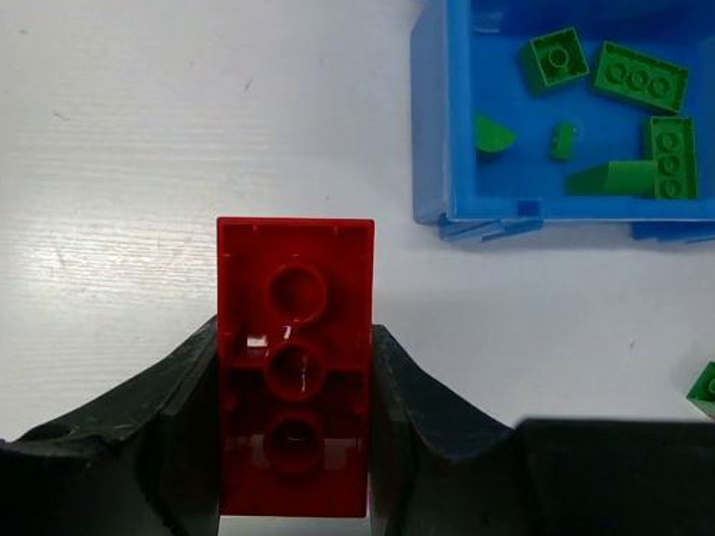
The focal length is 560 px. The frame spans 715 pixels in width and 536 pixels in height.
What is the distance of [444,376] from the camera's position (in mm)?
365

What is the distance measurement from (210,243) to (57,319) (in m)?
0.102

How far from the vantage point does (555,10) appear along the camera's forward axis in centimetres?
35.1

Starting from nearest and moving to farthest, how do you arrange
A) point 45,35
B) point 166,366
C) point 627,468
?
point 627,468 → point 166,366 → point 45,35

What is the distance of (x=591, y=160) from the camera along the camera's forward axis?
0.386 m

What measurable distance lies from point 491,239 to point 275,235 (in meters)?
0.262

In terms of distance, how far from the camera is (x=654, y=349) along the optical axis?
1.282 ft

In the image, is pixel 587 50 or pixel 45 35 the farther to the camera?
pixel 587 50

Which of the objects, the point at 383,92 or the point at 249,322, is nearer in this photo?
the point at 249,322

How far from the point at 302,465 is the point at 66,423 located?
0.052m

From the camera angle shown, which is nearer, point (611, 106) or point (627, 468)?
point (627, 468)

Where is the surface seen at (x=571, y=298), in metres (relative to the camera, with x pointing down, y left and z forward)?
(0.020, -0.142, 0.382)

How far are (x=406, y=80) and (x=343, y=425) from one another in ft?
0.977

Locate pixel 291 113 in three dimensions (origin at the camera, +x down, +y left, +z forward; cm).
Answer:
(-9.9, 4.3, 35.7)

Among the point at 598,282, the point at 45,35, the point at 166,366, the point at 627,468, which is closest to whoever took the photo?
the point at 627,468

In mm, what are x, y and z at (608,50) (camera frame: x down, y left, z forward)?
(-146, -168, 385)

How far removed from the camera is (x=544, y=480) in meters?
0.039

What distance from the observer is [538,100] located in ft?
1.255

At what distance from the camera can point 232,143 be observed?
349 mm

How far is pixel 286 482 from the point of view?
0.386ft

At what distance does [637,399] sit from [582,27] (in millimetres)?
249

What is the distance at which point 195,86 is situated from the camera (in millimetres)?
347

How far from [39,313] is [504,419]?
0.299 metres
